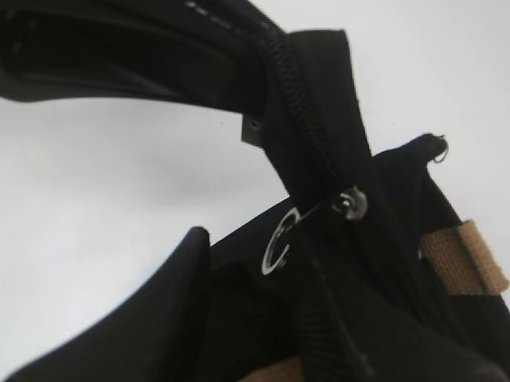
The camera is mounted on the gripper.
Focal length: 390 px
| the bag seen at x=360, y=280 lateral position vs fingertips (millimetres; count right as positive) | +23 |
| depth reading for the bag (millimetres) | 87 |
